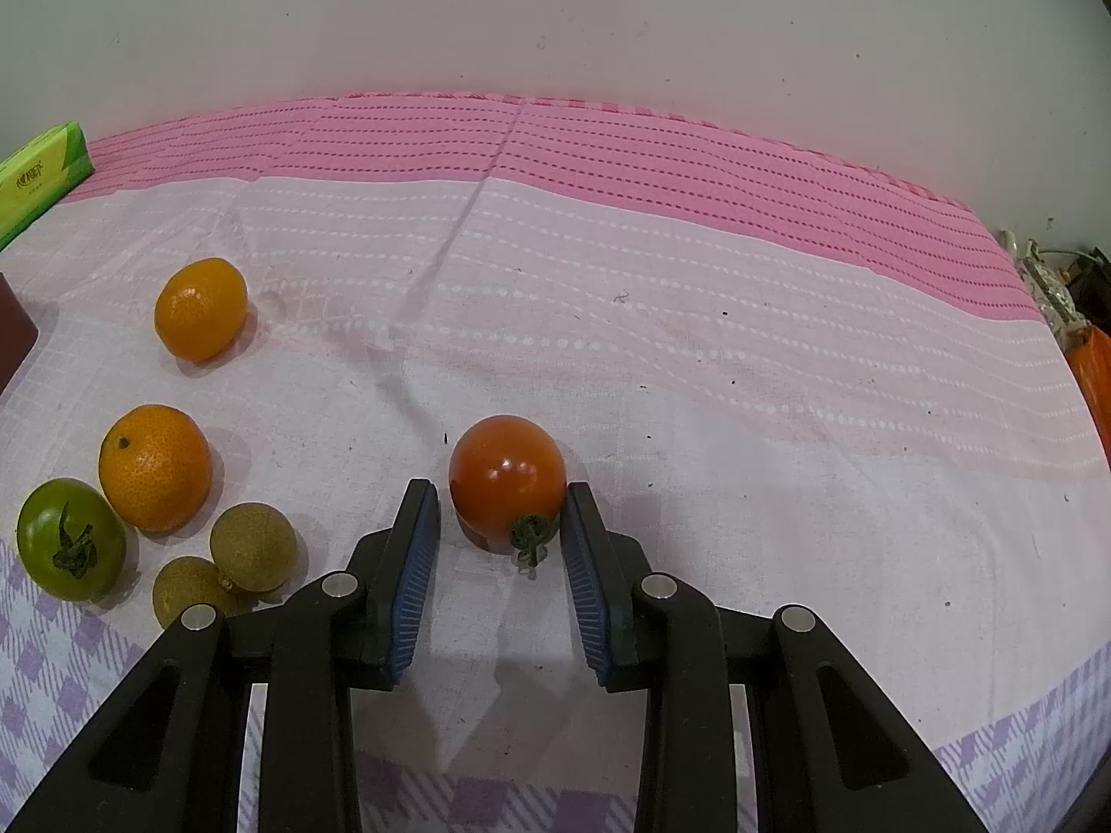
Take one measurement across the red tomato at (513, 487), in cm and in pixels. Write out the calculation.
Actual span ~ 2.8 cm
Edge pixels: (450, 466), (561, 503)
Span in the image = sqrt((561 - 450)**2 + (503 - 466)**2) = 117 px
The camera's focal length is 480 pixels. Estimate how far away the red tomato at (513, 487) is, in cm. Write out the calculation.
Depth = focal length * actual span / span in the image = 480 * 2.8 / 117 = 11.5 cm
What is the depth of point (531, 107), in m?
0.314
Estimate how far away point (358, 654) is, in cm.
6.6
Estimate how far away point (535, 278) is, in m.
0.186
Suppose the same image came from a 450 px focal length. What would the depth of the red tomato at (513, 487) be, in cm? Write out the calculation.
Depth = focal length * actual span / span in the image = 450 * 2.8 / 117 = 10.8 cm
